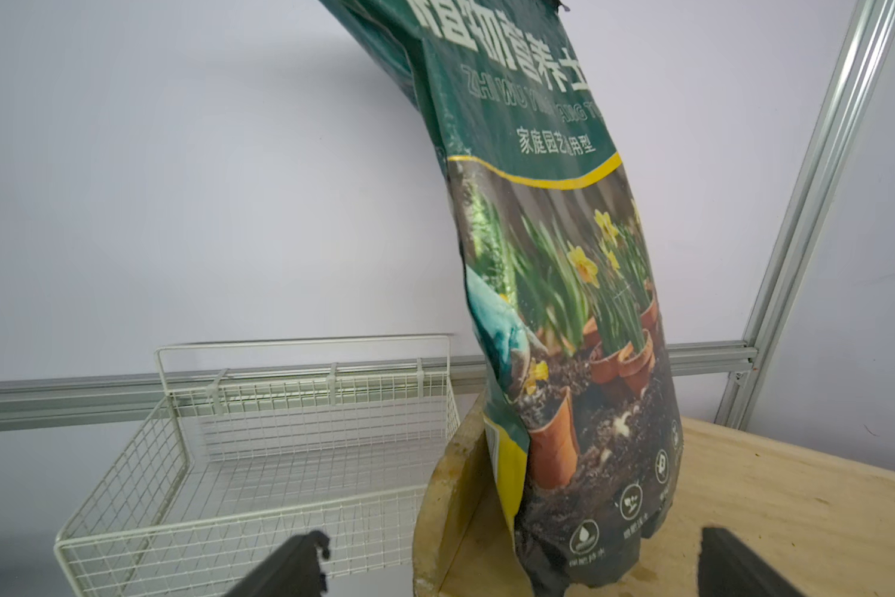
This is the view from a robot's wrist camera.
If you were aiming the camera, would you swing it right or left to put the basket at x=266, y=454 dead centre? left
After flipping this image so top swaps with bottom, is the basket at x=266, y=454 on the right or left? left
